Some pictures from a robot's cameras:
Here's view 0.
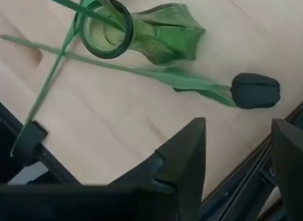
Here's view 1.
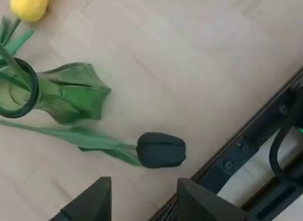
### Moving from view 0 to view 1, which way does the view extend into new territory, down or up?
Up

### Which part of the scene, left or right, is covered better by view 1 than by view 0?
Right

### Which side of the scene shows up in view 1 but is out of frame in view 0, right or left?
Right

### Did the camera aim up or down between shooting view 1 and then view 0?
Down

